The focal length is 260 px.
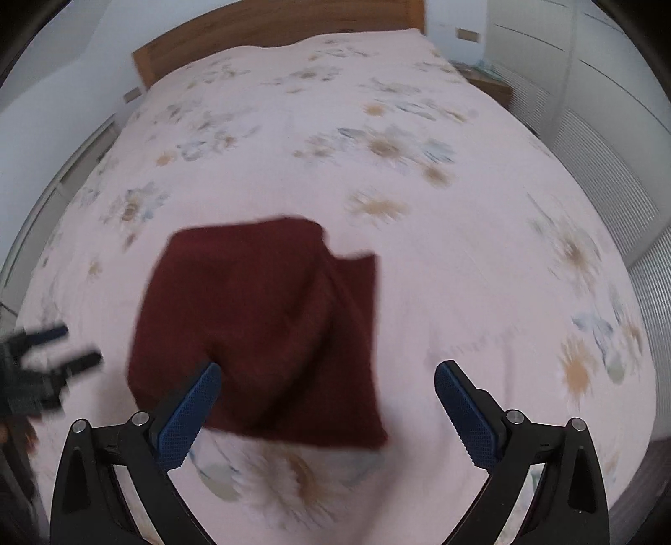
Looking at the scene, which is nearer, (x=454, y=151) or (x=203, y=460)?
(x=203, y=460)

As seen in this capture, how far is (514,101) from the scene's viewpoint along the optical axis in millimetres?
966

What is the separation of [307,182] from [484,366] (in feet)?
1.174

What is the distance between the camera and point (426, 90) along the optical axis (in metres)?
0.577

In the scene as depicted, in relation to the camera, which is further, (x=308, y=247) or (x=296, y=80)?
(x=296, y=80)

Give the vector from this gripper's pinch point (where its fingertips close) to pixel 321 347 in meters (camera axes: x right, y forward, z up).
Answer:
(-0.010, 0.108, -0.020)

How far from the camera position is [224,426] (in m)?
0.225

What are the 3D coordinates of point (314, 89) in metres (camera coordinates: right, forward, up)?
(-0.052, 0.628, 0.605)

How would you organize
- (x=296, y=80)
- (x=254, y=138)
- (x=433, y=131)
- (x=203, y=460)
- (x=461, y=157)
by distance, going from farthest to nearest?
(x=296, y=80) > (x=254, y=138) > (x=433, y=131) > (x=461, y=157) > (x=203, y=460)

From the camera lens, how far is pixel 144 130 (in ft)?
2.431

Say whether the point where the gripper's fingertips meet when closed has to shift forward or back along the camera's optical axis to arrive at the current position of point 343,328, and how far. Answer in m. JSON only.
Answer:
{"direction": "forward", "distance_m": 0.115}

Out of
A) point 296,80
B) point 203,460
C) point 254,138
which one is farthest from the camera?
point 296,80

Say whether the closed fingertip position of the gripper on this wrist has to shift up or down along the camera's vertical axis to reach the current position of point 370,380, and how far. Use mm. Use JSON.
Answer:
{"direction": "down", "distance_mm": 50}

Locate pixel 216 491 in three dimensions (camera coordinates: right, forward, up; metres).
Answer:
(-0.127, 0.198, -0.227)

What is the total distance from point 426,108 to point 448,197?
36.0 cm

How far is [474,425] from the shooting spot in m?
0.071

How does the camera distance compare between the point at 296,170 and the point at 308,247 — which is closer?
the point at 308,247

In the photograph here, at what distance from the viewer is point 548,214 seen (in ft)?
1.024

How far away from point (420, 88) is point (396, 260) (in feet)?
2.191

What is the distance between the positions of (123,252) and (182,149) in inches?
13.85

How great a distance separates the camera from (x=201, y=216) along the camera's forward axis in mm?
385

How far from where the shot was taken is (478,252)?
0.957ft

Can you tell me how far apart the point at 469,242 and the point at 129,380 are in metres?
0.435

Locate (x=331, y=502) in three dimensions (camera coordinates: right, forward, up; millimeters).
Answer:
(0, 189, -210)

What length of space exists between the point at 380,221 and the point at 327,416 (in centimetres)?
24.4

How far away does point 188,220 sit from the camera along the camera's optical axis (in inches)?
15.21

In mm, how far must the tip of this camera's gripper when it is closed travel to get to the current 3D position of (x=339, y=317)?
118
